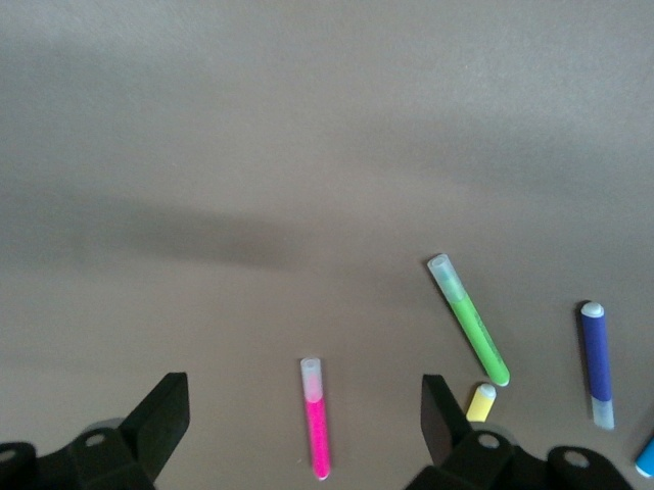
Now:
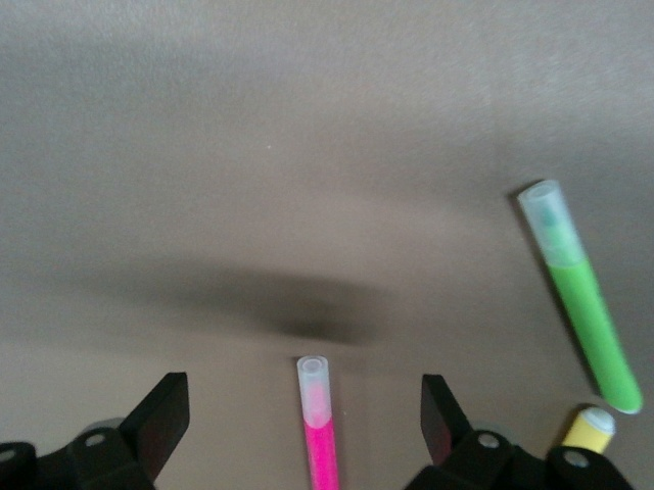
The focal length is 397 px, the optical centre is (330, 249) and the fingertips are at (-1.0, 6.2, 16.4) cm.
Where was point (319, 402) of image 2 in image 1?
[315, 386]
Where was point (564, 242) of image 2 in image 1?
[454, 288]
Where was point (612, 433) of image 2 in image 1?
[494, 398]
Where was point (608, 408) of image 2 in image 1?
[492, 383]
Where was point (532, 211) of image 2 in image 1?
[435, 272]
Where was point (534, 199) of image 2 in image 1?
[436, 266]
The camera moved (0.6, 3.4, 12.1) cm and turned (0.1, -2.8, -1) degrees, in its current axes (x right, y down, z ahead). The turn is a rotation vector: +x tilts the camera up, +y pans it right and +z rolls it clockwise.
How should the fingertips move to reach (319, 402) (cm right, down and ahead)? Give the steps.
Same point in image 1: (315, 386)
Lens distortion: small
Without the rotation = (315, 386) rotated by (-0.1, 2.8, 1) degrees = (332, 387)
Parallax in y = 387 − 402 = -15 px
Pixels from centre = 387 − 249 = 138 px
Depth = (focal length × move down − pixels from centre × move ahead) ÷ parallax = (397 × 3.4 − 138 × 12.1) ÷ (-15) = (1349.8 − 1669.8) ÷ (-15) = -320 ÷ (-15) = 21.3 cm
Right of the camera = (x − centre x) × depth ÷ focal length = (319 − 330) × 21.3 ÷ 397 = -0.6 cm
Down from the camera = (y − centre y) × depth ÷ focal length = (402 − 249) × 21.3 ÷ 397 = 8.2 cm
From the fingertips = (right, down, depth) − fingertips = (-0.6, 8.2, 21.3) − (-1.0, 6.2, 16.4) = (0.4, 2.0, 4.9) cm
Would the fingertips close on that exact spot? no
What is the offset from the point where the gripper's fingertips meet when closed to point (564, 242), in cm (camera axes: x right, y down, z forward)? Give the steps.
Same point in image 1: (454, 288)
Lens distortion: small
Without the rotation = (454, 288) rotated by (-0.1, 2.8, 1) degrees = (475, 292)
Parallax in x = 475 − 564 = -89 px
Pixels from centre = 475 − 330 = 145 px
Depth = (focal length × move right − pixels from centre × move ahead) ÷ parallax = (397 × 0.6 − 145 × 12.1) ÷ (-89) = (238.2 − 1754.5) ÷ (-89) = -1516.3 ÷ (-89) = 17.0 cm
Right of the camera = (x − centre x) × depth ÷ focal length = (564 − 330) × 17.0 ÷ 397 = 10.0 cm
Down from the camera = (y − centre y) × depth ÷ focal length = (242 − 249) × 17.0 ÷ 397 = -0.3 cm
From the fingertips = (right, down, depth) − fingertips = (10.0, -0.3, 17.0) − (-1.0, 6.2, 16.4) = (11.0, -6.5, 0.6) cm
Would the fingertips close on that exact spot? no
